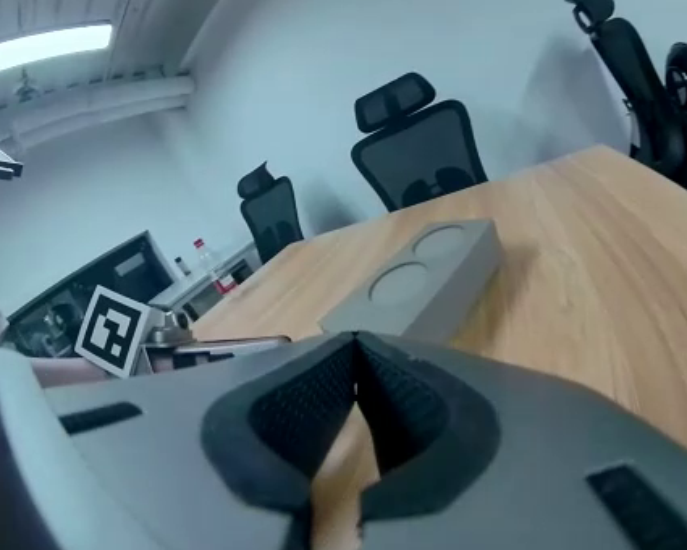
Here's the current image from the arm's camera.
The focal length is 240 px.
[request] Are the camera and the surface at 256,230 separated by more than 3.9 metres?
Options: Yes | No
[reply] No
[request] Are the camera and the surface at 464,196 separated by more than 1 metre?
Options: No | Yes
[reply] No
[request] Are the camera and the surface at 476,10 separated by more than 0.3 metres?
Options: Yes | No
[reply] Yes
